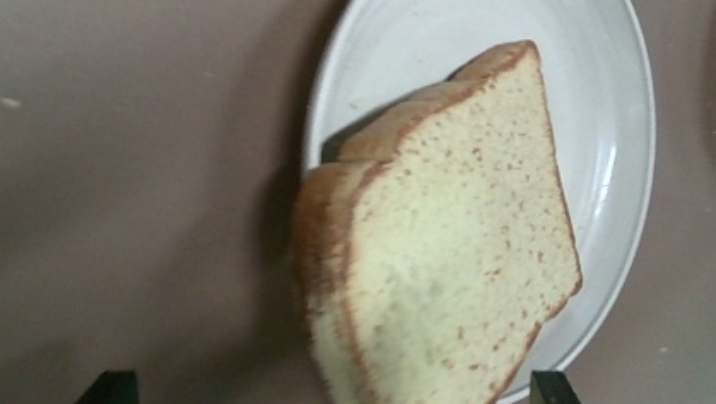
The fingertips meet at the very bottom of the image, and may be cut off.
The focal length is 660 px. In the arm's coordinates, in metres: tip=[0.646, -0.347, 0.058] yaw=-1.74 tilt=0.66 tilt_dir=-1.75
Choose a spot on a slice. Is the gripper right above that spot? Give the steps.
Slice: pixel (445, 247)
Spot straight below the gripper: (222, 310)
Error right in the picture ≈ 0.065 m
Error up in the picture ≈ 0.017 m
Picture right, in the arm's axes = (cos(yaw), sin(yaw)) = (cos(-1.74), sin(-1.74)) = (-0.168, -0.986)
Picture up, in the arm's axes = (-sin(yaw), cos(yaw)) = (0.986, -0.168)
Move = error right × picture right + error up × picture up = 0.065 × (-0.168, -0.986) + 0.017 × (0.986, -0.168) = (0.006, -0.067) m
New position = tip + move = (0.646, -0.347) + (0.006, -0.067) = (0.652, -0.414) m
Distance to move = √(0.006² + (-0.067)²) = 0.067 m
Lined up (within 0.02 m)? 0.067 ≥ 0.02, so no
